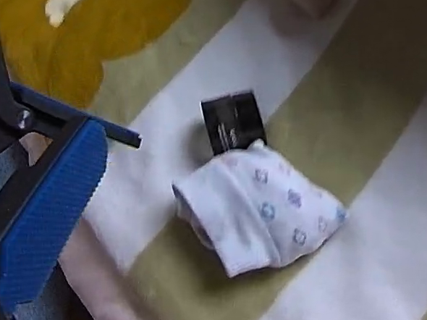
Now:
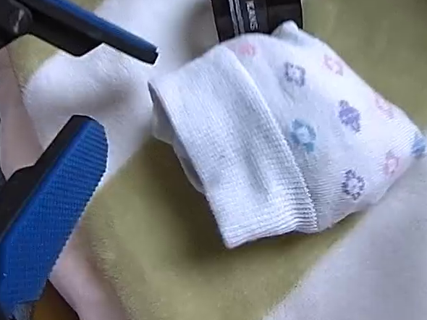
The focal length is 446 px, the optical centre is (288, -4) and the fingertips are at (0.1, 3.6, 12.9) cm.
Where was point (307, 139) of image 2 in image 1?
[270, 213]
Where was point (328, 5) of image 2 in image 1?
[283, 123]
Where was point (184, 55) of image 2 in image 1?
[191, 163]
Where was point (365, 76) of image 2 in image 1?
[306, 173]
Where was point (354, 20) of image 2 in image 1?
[301, 134]
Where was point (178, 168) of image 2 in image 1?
[194, 236]
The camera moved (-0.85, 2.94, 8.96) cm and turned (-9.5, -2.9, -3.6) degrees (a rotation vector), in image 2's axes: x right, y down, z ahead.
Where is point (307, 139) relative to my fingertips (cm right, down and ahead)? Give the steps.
Match in image 1: (270, 213)
Lens distortion: too large to triangulate
Depth by eye ~ 11.2 cm
Right of the camera = (x - centre x) * depth / focal length = (307 - 288) * 11.2 / 446 = 0.5 cm
Down from the camera = (y - centre y) * depth / focal length = (139 - (-4)) * 11.2 / 446 = 3.6 cm
From the fingertips = (right, down, depth) - fingertips = (0.5, 3.6, 11.2) - (0.1, 3.6, 12.9) = (0.4, 0.0, -1.7) cm
Is that point where the fingertips would close? yes
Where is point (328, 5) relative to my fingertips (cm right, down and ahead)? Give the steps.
Match in image 1: (283, 123)
Lens distortion: too large to triangulate
Depth by eye ~ 17.8 cm
Right of the camera = (x - centre x) * depth / focal length = (328 - 288) * 17.8 / 446 = 1.6 cm
Down from the camera = (y - centre y) * depth / focal length = (5 - (-4)) * 17.8 / 446 = 0.4 cm
From the fingertips = (right, down, depth) - fingertips = (1.6, 0.4, 17.8) - (0.1, 3.6, 12.9) = (1.5, -3.2, 4.9) cm
Is that point where the fingertips would close? no
